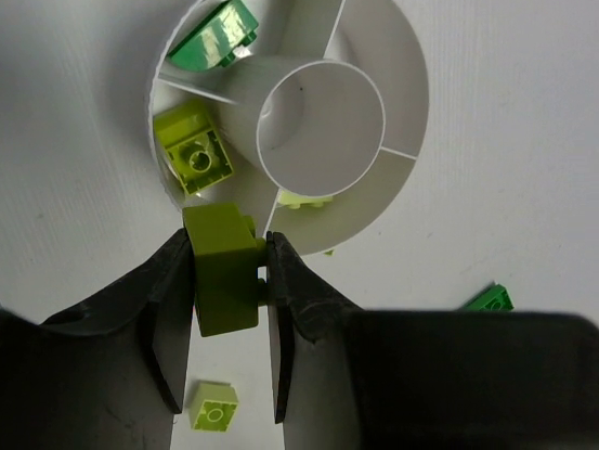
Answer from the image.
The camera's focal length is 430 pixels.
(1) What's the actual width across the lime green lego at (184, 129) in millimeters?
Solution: Probably around 32 millimetres.
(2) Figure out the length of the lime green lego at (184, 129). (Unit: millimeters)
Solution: It comes to about 49 millimetres.
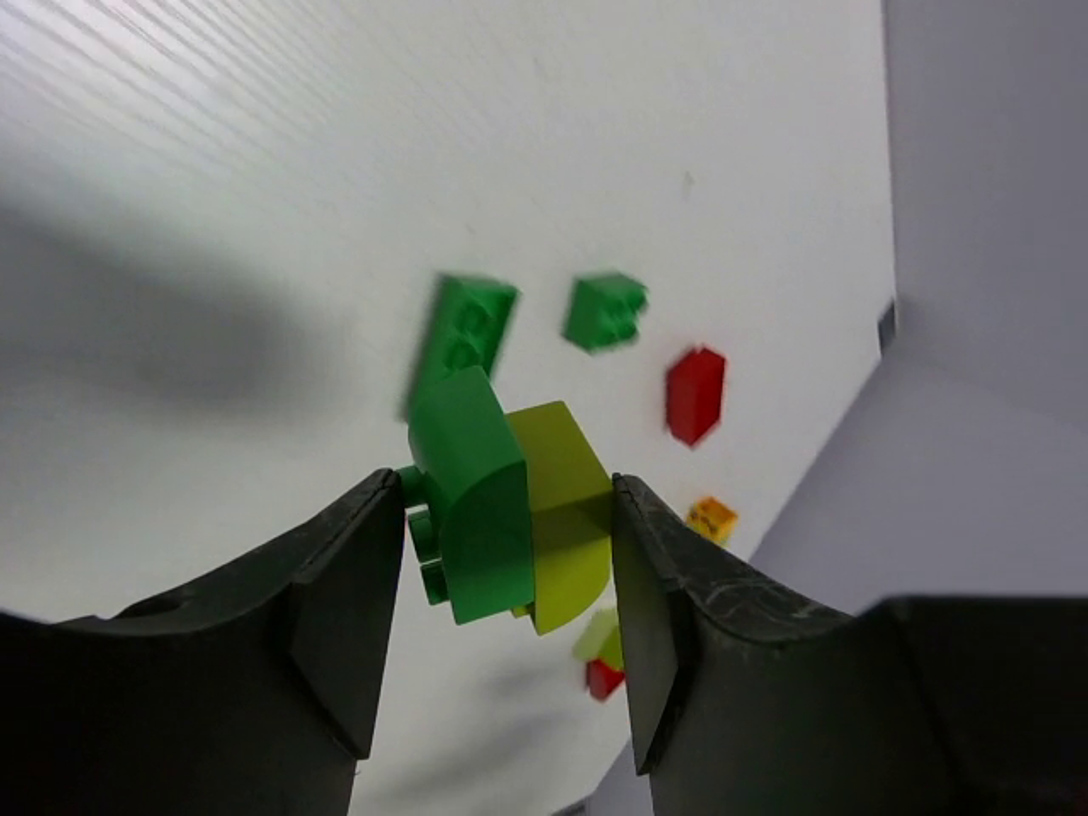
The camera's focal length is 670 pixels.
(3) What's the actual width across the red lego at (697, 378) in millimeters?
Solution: Probably around 37 millimetres.
